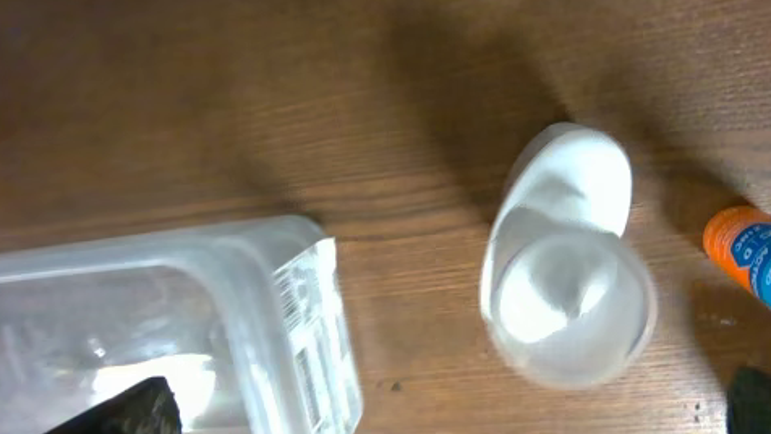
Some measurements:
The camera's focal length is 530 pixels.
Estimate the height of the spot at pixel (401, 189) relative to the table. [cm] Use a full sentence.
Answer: Relative to the table, the height of the spot at pixel (401, 189) is 0.0 cm.
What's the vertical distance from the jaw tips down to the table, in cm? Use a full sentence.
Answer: The tool tip's height over the table is 15.0 cm.
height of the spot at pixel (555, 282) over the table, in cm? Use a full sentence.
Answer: The spot at pixel (555, 282) is 14.0 cm above the table.
